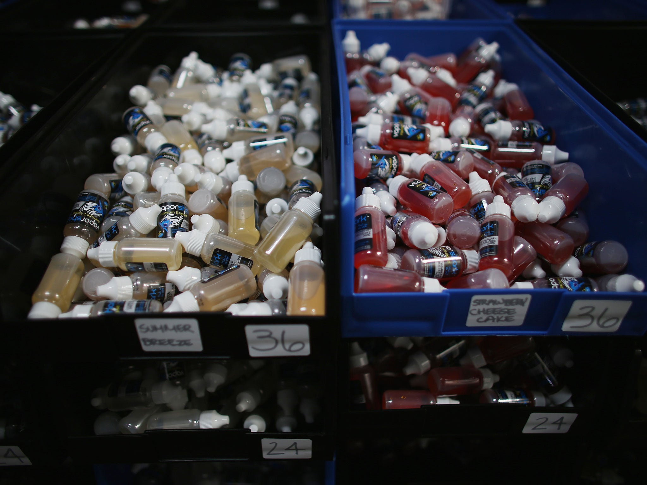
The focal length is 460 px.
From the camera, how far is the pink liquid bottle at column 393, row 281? 38.1 cm
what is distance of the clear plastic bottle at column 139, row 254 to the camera 41.1 cm
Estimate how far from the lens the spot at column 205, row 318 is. 32.6 cm
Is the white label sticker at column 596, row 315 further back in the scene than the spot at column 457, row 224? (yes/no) no
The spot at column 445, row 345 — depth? 45.7 cm
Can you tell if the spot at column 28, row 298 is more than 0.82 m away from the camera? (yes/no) no
